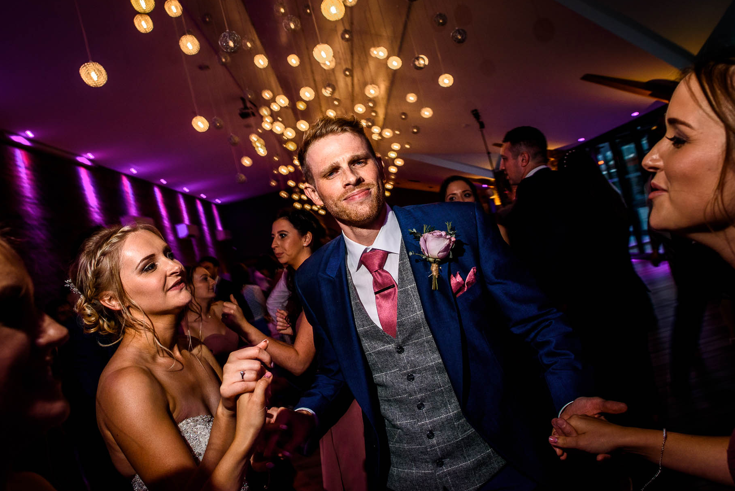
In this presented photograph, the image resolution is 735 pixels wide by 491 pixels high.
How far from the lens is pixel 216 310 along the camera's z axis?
4061 mm

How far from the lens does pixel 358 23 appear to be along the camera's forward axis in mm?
6450

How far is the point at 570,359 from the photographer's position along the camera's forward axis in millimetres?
1386

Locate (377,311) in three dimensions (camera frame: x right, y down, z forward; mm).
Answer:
(38, 267, 1655)

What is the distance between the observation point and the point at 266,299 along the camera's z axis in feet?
19.3

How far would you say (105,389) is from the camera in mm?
1482

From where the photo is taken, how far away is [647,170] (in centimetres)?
115

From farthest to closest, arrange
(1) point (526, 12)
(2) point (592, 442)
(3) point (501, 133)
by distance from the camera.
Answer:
(3) point (501, 133)
(1) point (526, 12)
(2) point (592, 442)

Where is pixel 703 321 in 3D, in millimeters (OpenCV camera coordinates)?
(4595, 1040, 5673)

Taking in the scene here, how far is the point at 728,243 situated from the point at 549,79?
8229mm

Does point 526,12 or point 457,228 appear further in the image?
point 526,12

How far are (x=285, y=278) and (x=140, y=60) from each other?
14.4 feet

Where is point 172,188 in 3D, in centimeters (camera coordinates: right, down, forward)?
(-642, -187, 1339)

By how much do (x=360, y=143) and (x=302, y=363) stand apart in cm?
136

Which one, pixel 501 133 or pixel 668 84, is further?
pixel 501 133

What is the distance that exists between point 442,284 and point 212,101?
808 centimetres

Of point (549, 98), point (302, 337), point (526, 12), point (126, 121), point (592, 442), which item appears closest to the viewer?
point (592, 442)

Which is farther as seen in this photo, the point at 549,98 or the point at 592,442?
the point at 549,98

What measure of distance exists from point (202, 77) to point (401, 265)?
22.7 ft

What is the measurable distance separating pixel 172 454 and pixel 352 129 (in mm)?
1391

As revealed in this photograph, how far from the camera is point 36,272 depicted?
6.53m

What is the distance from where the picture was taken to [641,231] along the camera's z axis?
12444 mm

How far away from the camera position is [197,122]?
13.2 ft
